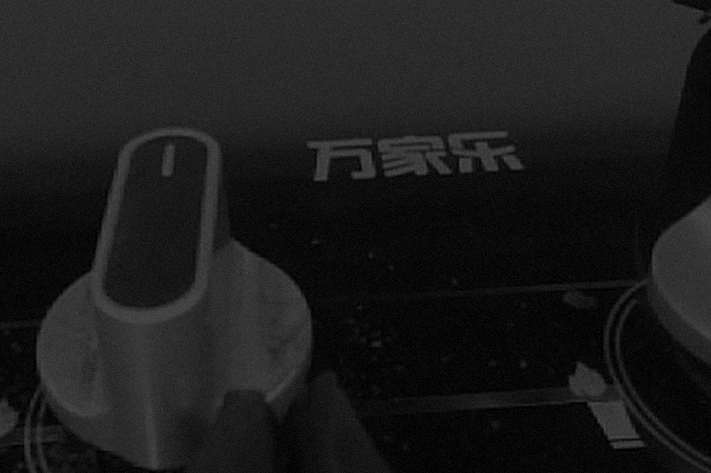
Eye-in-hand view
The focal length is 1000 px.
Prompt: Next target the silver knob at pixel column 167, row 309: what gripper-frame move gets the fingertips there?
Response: 1.4 cm to the left, then 1.1 cm up, then 1.6 cm forward

